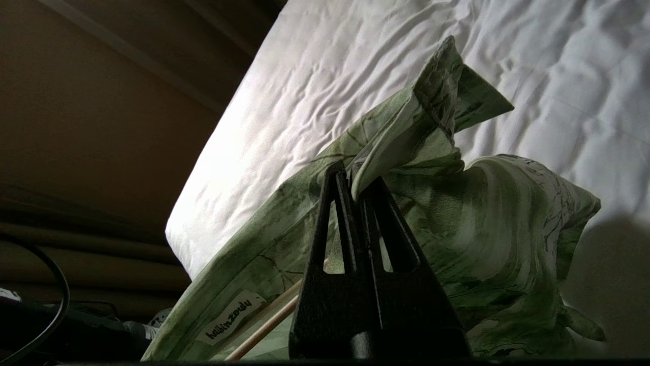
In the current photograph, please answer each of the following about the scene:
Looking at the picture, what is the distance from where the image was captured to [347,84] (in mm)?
642

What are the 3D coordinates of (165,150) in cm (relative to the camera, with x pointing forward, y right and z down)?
(144.6, -71.0, -15.0)

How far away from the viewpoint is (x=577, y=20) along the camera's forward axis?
41.2 centimetres

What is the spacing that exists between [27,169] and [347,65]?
1.199m

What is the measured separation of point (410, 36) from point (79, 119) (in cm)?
122.4

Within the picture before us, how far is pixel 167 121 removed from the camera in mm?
1413

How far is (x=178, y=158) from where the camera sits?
1.495 meters

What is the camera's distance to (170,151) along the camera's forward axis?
1.463 m

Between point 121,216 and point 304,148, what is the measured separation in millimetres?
1151

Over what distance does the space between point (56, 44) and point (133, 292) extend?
102.5 centimetres

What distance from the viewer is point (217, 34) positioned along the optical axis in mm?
1543

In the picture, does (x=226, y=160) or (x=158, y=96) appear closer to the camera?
(x=226, y=160)

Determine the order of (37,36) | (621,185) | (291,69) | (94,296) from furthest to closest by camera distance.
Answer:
(94,296) > (37,36) > (291,69) > (621,185)

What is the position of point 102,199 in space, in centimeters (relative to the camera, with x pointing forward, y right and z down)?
(132.5, -91.4, 6.1)

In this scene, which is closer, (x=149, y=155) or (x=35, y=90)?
(x=35, y=90)

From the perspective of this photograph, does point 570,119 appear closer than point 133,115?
Yes

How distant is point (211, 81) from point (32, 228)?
0.933 meters

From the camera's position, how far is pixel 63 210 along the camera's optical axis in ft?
4.050

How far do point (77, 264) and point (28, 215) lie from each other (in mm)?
247

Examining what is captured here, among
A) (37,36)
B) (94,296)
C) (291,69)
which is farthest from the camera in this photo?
(94,296)

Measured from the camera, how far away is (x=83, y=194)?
126.9 centimetres

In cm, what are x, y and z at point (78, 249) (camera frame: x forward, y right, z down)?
(129.6, -99.4, 26.3)

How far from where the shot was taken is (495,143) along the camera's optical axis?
1.392ft
